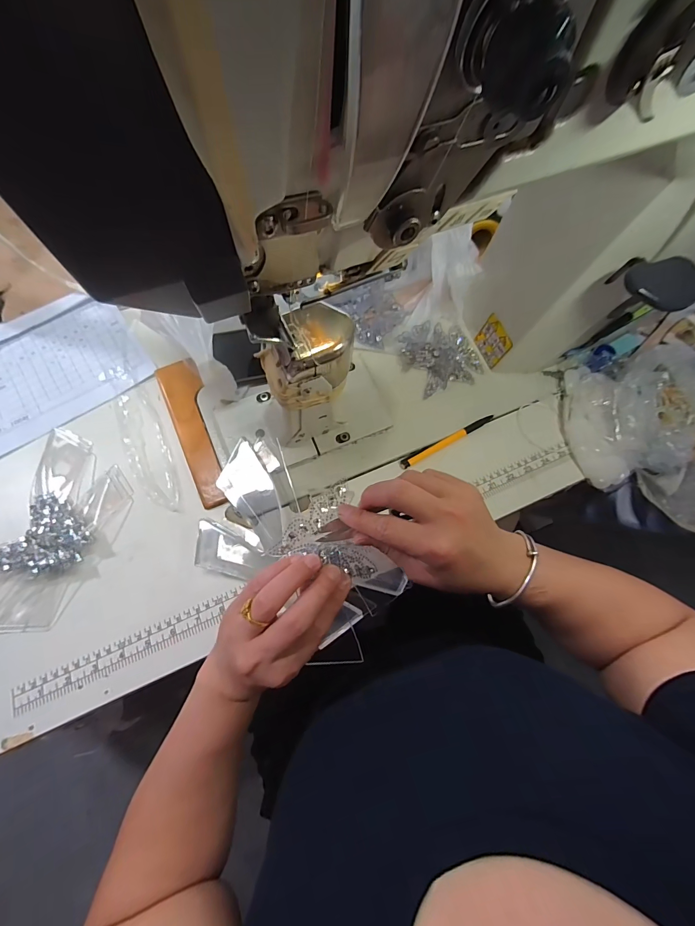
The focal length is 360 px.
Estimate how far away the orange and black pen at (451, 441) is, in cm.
45.5
